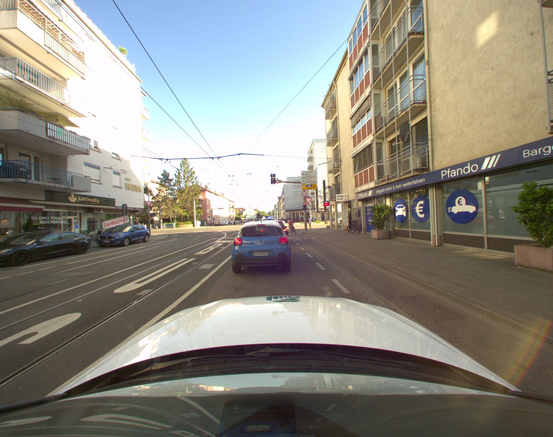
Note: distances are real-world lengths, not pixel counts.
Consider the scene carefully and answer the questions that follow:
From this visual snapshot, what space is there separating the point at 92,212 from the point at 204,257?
53.7 feet

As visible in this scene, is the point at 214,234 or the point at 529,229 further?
the point at 214,234

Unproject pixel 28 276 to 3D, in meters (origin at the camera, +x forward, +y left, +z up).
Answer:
(6.58, 8.01, -1.86)

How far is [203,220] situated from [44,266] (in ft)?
196

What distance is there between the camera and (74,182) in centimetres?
1426

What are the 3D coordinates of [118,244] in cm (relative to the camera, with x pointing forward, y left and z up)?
(1507, 1180, -199)

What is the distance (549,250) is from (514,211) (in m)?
0.93

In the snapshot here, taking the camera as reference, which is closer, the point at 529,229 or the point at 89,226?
the point at 529,229

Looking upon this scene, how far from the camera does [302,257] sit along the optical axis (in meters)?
8.10

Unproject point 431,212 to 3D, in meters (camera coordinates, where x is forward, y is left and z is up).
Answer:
(8.32, -6.09, 0.18)

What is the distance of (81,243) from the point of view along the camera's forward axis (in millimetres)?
12121

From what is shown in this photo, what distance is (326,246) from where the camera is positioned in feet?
35.3

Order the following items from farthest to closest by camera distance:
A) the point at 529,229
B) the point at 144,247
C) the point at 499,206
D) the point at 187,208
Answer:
the point at 187,208
the point at 144,247
the point at 499,206
the point at 529,229

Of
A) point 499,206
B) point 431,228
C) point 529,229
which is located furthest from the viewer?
point 431,228

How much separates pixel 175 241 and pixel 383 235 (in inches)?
593

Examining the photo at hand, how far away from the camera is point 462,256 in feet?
20.4

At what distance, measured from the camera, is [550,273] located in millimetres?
4256

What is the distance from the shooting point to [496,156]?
555 centimetres

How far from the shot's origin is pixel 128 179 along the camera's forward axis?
2175 centimetres

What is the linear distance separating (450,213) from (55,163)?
2439cm

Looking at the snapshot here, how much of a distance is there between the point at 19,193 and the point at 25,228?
211 centimetres

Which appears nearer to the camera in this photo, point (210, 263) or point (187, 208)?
point (210, 263)

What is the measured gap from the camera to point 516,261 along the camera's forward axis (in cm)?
483
